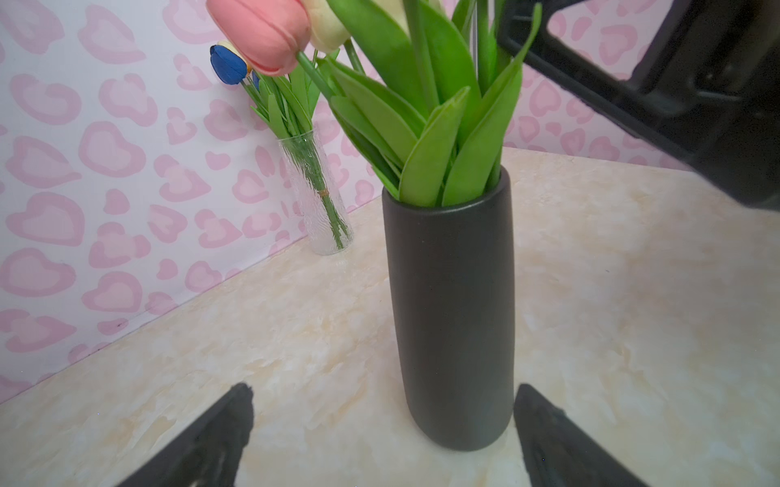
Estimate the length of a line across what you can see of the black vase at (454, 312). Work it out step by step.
True size ≈ 7.4 cm
Edge pixels: (394, 318), (514, 307)
Size in pixels = √((514 − 394)² + (318 − 307)²) = 121 px
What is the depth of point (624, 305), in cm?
30.3
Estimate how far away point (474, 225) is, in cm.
12.8
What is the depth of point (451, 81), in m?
0.11
